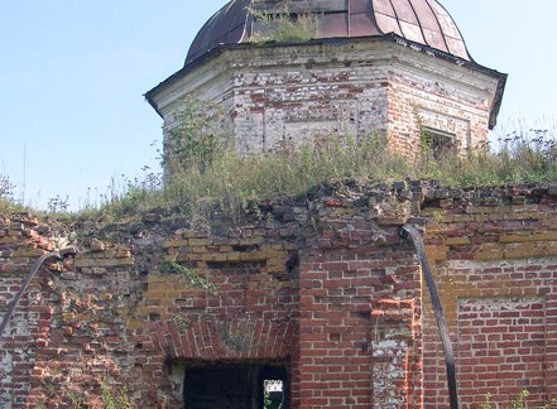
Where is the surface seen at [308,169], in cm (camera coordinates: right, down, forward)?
(26, -30, 802)

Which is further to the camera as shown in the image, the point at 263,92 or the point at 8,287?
the point at 263,92

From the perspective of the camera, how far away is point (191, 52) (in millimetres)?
13081

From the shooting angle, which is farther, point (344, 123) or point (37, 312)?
point (344, 123)

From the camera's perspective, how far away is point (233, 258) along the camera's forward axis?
770 centimetres

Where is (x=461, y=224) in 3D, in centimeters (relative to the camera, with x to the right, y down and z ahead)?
(147, 16, 756)

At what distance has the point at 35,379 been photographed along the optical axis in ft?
25.4

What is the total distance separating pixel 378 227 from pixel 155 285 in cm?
194

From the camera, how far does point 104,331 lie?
7.84m

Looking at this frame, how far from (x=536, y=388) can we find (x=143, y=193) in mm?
3716

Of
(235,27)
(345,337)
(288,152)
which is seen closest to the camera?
(345,337)

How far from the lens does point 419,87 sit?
12087 millimetres

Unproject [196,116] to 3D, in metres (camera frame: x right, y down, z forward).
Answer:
(-1.06, -1.14, 12.24)

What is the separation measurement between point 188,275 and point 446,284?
2080 millimetres

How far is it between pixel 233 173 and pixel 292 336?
1.70 metres

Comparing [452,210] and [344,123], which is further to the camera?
[344,123]

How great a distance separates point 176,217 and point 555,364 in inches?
129

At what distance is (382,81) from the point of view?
1180 cm

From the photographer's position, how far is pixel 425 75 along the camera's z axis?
1210 cm

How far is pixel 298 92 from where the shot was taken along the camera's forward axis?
11908mm

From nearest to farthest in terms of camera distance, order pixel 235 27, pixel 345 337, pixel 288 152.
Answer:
pixel 345 337 → pixel 288 152 → pixel 235 27

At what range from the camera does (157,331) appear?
7.75 metres

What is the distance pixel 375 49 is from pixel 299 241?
16.4ft
